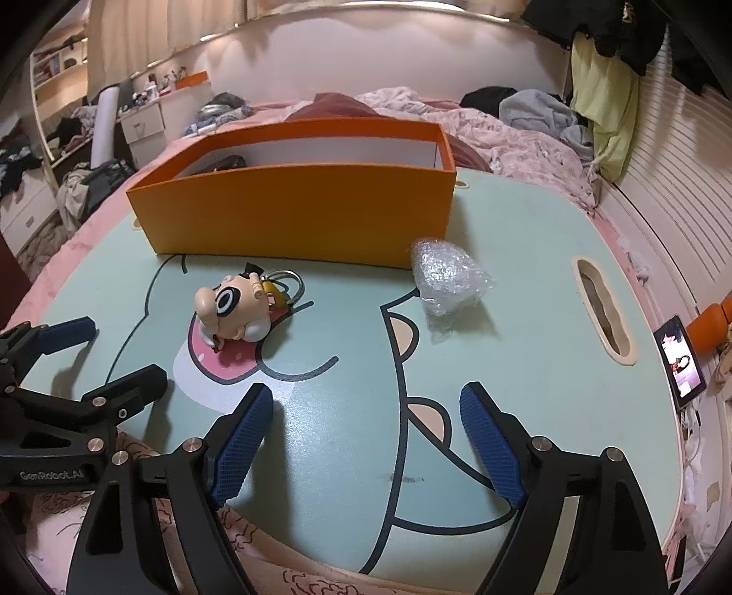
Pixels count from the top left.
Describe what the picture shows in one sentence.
Black grippers with blue pads reach over a pale green table with a cartoon design, which holds an open orange box, a small figurine keychain and a crumpled piece of clear plastic, with a cluttered bedroom behind.
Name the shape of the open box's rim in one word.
Rectangular
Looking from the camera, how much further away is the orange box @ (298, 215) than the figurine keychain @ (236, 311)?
~0.031 m
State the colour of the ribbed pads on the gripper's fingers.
Dark blue
